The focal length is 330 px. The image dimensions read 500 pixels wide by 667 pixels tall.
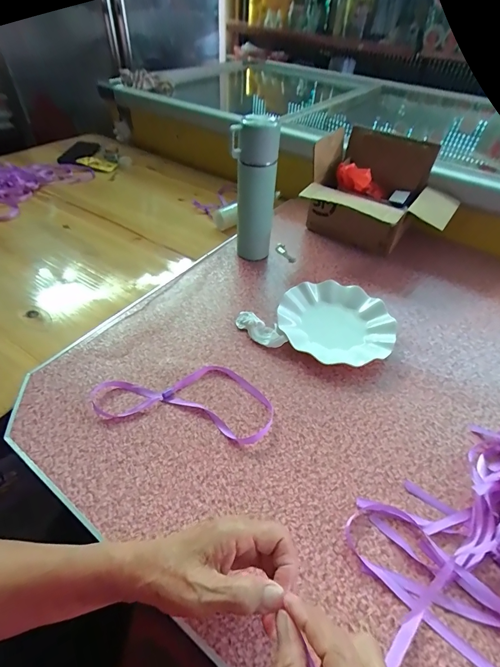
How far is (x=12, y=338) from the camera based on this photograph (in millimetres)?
548

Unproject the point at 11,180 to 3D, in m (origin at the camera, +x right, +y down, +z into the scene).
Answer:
(-0.643, -0.413, 0.903)

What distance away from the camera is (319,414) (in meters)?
0.444

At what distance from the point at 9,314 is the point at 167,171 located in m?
0.706

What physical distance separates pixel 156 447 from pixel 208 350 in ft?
0.535

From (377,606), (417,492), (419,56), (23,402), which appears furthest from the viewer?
(419,56)

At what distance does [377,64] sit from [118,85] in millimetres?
1248

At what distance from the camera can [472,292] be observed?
0.630 metres

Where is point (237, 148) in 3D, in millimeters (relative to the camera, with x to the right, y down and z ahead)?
(-19, -290, 525)

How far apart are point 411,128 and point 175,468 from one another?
75.84 inches

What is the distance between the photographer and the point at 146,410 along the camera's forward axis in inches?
17.22

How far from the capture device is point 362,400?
0.460 metres

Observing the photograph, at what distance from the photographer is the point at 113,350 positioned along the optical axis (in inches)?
20.03

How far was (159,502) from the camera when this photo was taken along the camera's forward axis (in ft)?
1.184

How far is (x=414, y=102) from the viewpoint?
1.560m

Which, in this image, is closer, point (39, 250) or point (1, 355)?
point (1, 355)

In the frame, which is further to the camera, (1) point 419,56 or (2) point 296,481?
(1) point 419,56

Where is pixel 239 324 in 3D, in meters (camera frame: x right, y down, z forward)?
(-0.016, -0.014, 0.544)

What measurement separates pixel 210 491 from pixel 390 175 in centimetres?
69.0

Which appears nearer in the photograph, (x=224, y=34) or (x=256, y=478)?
(x=256, y=478)

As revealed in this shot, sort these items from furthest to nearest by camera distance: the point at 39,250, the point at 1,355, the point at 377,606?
1. the point at 39,250
2. the point at 1,355
3. the point at 377,606

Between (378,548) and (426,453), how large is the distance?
0.132m

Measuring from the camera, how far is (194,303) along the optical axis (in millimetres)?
582
